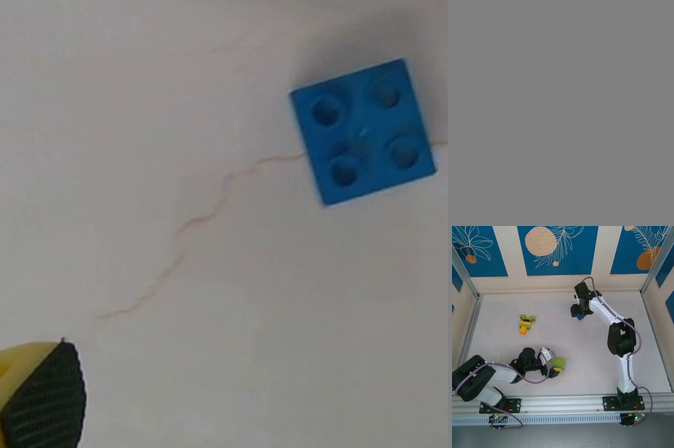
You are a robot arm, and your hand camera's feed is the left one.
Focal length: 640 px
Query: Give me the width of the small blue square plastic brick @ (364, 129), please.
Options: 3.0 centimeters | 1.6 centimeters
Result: 3.0 centimeters
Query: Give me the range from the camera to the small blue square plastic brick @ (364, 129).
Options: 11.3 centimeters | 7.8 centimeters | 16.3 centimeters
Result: 16.3 centimeters
